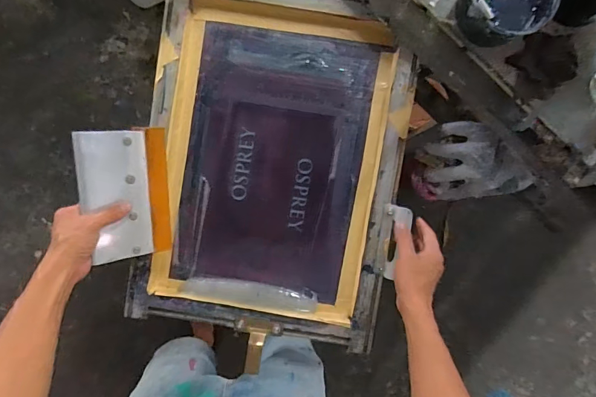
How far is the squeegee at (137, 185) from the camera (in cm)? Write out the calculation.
Edge pixels: (121, 130), (121, 260)
Actual span ≈ 19.8 cm
Span in the image = 260 - 130 = 130 px
Focal length ≈ 390 px
Distance = focal length * actual span / span in the image = 390 * 19.8 / 130 = 59.4 cm
